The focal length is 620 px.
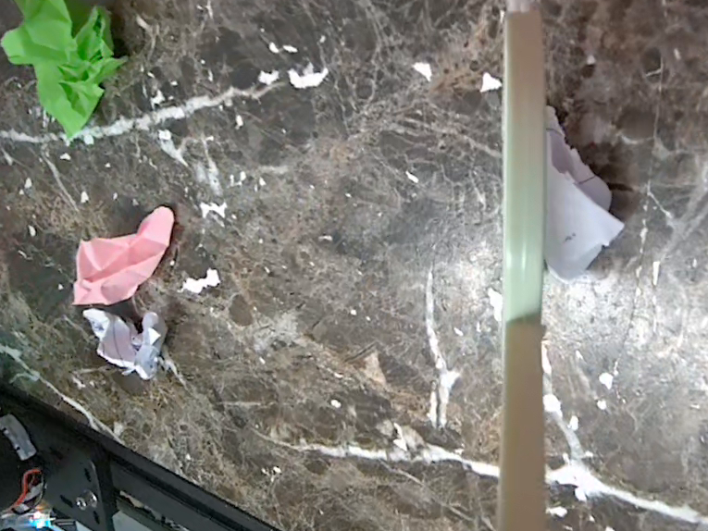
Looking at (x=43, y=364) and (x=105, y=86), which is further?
(x=43, y=364)

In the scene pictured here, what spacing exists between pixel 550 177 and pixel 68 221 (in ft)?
1.042

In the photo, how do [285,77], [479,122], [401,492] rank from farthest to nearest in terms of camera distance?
[401,492]
[285,77]
[479,122]

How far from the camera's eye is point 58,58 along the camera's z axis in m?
0.338

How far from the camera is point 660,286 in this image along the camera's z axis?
0.643ft

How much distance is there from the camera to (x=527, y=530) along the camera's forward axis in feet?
0.278

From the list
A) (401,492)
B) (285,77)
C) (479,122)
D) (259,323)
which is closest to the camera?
(479,122)

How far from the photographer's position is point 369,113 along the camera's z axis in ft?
0.836

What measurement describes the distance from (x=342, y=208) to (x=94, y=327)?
0.205 m

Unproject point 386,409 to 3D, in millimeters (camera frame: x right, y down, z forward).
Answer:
(19, 63, 302)

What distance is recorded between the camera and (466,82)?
0.222m

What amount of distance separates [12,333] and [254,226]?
0.916 ft

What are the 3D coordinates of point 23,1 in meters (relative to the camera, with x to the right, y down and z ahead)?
(-0.139, -0.111, 0.318)

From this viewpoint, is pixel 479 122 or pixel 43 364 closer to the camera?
pixel 479 122

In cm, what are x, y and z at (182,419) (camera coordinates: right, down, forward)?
(-9.5, 8.6, 41.9)

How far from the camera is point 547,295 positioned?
0.226 meters

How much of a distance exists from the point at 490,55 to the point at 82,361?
0.360 meters

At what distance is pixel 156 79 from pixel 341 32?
118mm

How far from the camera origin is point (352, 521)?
13.64 inches

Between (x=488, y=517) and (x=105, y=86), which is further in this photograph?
(x=105, y=86)

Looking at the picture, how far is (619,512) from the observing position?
9.26 inches

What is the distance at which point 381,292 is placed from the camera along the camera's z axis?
0.922ft

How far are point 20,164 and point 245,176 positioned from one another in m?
0.192
